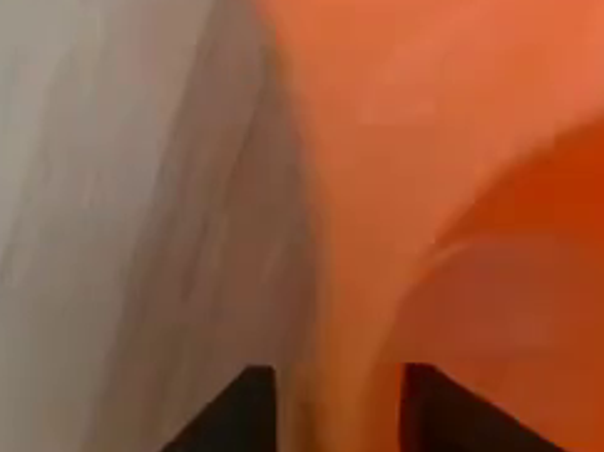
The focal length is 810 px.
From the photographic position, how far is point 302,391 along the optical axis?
0.127 metres

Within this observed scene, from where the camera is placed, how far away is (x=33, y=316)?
0.119 m

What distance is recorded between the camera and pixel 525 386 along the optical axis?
0.128 m

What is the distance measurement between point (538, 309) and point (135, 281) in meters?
0.064

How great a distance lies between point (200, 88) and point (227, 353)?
0.139 feet

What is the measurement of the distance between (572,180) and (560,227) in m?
0.011

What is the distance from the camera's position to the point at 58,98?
123 mm

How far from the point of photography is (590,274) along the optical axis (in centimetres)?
13.0

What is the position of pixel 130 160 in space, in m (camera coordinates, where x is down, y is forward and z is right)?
(-0.010, 0.125, -0.027)

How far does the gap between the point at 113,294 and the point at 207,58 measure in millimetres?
40

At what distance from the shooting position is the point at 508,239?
12.9 centimetres

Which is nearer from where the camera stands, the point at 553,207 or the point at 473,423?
the point at 473,423

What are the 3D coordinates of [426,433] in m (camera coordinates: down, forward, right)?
(0.023, 0.090, 0.014)

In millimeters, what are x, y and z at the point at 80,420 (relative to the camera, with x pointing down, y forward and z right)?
(30, 120, -34)

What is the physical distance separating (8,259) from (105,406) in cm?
2.7

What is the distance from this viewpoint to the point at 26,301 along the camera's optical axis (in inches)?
4.70

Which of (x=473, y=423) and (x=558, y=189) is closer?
(x=473, y=423)

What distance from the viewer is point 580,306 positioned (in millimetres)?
130

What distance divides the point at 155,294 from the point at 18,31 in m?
0.045

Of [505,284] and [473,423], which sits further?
[505,284]

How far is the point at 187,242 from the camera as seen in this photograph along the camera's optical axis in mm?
126
